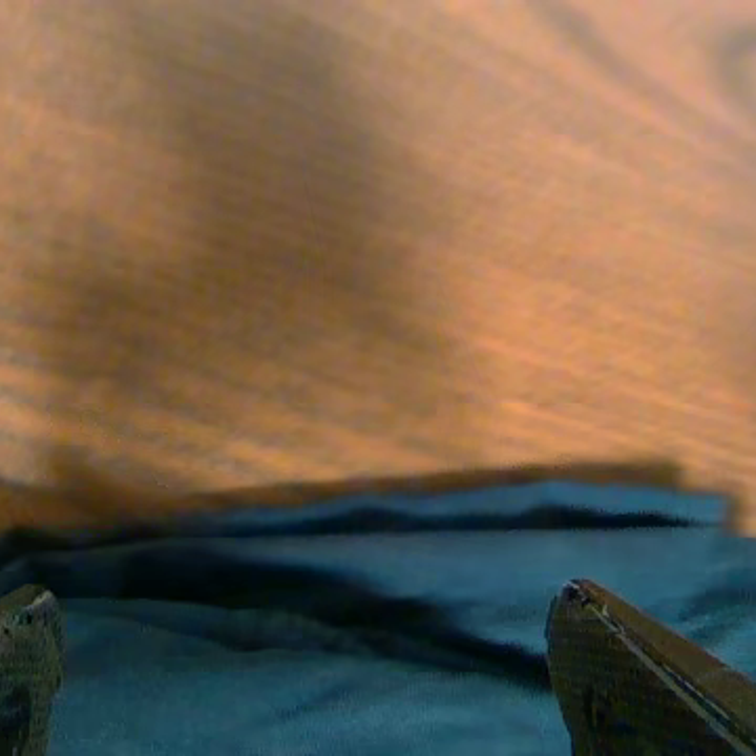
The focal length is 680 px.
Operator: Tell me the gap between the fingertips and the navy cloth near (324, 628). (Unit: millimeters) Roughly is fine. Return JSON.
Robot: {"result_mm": 101}
